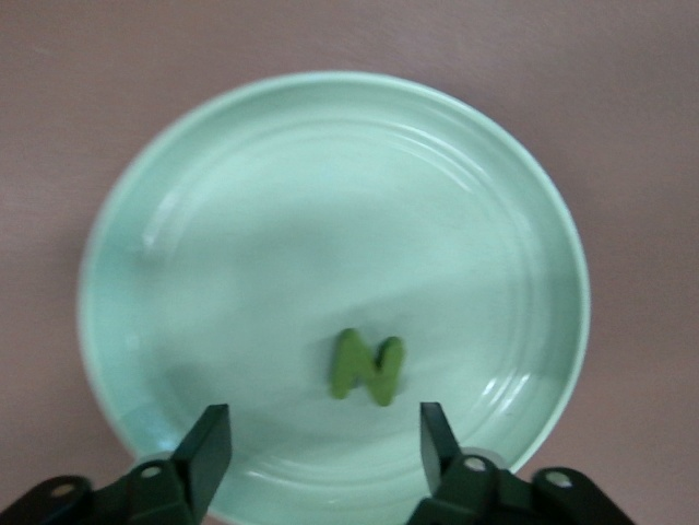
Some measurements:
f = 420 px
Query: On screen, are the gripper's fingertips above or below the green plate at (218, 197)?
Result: Below.
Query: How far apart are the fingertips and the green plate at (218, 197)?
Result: 97 mm.
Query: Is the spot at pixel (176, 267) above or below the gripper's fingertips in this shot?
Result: Above.
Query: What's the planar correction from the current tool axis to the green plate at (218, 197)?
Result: 43 mm to the left and 85 mm up.
